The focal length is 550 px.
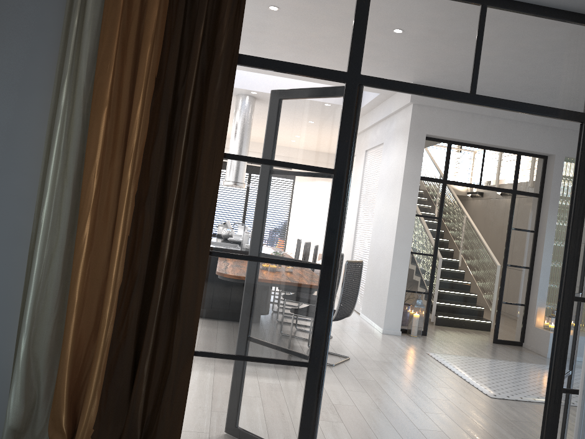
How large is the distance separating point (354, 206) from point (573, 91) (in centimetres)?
683

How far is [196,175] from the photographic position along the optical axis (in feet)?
8.19

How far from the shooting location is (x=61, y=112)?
96.9 inches

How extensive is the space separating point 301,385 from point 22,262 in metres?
1.52

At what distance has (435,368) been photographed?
573 cm

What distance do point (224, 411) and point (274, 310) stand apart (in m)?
0.58

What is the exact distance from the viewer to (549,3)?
3019mm

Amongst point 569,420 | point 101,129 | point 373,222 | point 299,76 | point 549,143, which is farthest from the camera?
point 373,222

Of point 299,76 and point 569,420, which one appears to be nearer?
point 299,76

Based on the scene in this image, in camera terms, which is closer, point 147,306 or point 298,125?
point 147,306

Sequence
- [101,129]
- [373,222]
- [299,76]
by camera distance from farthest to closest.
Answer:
1. [373,222]
2. [299,76]
3. [101,129]

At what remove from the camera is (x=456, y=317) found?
860 cm

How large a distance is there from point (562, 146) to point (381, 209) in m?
2.62

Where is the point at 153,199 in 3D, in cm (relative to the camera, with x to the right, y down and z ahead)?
(-63, -9, 251)

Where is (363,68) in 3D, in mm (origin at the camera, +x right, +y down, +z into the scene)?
(385, -815, 2954)

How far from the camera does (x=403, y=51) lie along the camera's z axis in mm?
2980

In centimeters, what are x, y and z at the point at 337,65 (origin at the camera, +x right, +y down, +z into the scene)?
(24, -82, 294)

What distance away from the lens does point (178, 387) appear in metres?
2.43

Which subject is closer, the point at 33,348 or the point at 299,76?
the point at 33,348

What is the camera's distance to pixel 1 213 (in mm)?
2538

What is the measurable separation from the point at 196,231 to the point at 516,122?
6.24 m

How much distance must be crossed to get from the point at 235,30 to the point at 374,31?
843 millimetres

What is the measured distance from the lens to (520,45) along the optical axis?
3057mm
